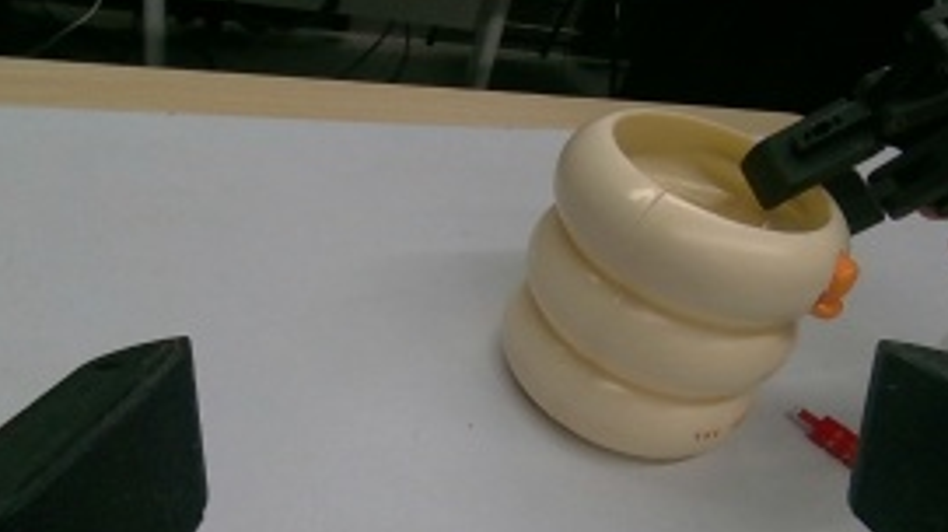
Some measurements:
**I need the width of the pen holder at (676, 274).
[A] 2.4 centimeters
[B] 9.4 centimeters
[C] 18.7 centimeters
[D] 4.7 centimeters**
[B]

